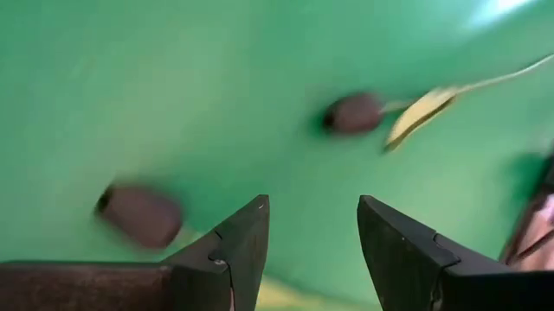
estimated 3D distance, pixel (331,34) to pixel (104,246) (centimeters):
22.6
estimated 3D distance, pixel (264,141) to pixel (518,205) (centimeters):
29.6
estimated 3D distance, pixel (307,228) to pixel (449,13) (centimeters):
25.0
